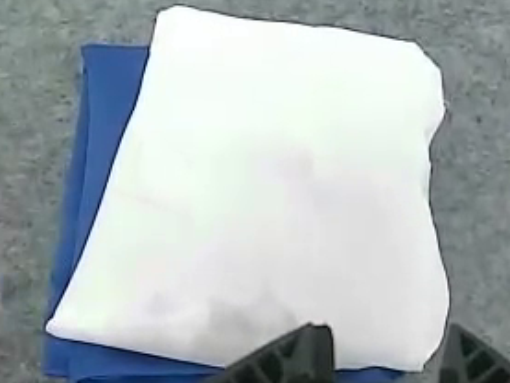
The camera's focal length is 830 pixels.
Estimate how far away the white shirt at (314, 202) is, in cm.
30.5
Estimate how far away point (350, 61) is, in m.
0.33
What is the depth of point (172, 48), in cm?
32.5
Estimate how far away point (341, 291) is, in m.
0.30
